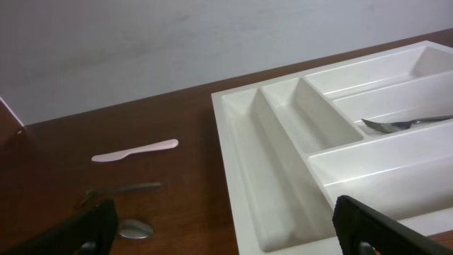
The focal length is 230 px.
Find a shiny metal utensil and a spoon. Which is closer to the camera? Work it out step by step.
Shiny metal utensil: at (387, 127), depth ≈ 33.9 cm
Spoon: at (134, 229), depth ≈ 28.0 cm
Comparison: 28.0 < 33.9
Answer: spoon
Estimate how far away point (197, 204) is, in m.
0.301
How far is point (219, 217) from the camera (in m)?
0.280
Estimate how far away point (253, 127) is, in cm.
41.5
